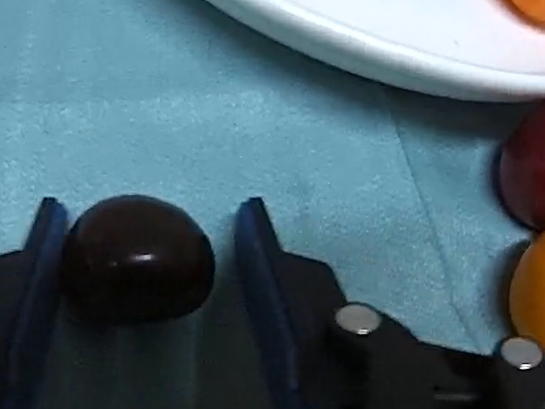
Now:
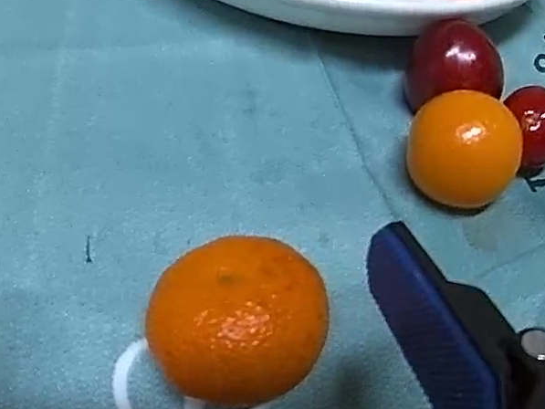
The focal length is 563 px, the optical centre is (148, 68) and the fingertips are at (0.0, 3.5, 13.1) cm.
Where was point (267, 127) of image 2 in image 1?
[326, 248]
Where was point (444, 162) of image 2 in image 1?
out of view
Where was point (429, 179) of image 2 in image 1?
out of view
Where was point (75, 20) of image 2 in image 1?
[36, 49]
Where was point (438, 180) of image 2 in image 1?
out of view
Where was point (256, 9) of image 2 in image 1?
[308, 50]
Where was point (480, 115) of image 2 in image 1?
out of view
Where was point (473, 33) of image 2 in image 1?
out of view
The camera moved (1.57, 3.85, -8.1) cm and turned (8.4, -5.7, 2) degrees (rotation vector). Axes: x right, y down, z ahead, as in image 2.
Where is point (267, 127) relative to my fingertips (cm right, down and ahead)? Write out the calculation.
In image 1: (326, 248)
Lens distortion: noticeable, but triangulation still works here
Corrected for the turn = (326, 248) rotated by (-8.4, 5.7, -2) degrees = (412, 345)
Parallax in y = 345 - 127 = 218 px
Pixels from centre = 345 - 68 = 277 px
Depth = (focal length * move down - pixels from centre * move ahead) / parallax = (563 * 3.85 - 277 * (-8.1)) / 218 = (2167.55 - (-2243.7)) / 218 = 4411.25 / 218 = 20.2 cm
Right of the camera = (x - centre x) * depth / focal length = (267 - 148) * 20.2 / 563 = 4.3 cm
Down from the camera = (y - centre y) * depth / focal length = (127 - 68) * 20.2 / 563 = 2.1 cm
Offset = (right, down, depth) - fingertips = (4.3, 2.1, 20.2) - (0.0, 3.5, 13.1) = (4.3, -1.4, 7.1) cm
Between the fingers? no
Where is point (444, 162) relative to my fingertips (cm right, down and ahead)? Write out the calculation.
In image 1: out of view, so can't triangulate
Depth by eye: about 15.0 cm
Right of the camera: about 8.8 cm
Down from the camera: about 2.8 cm
Offset = (right, down, depth) - fingertips = (8.8, 2.8, 15.0) - (0.0, 3.5, 13.1) = (8.8, -0.7, 1.9) cm
Between the fingers? no
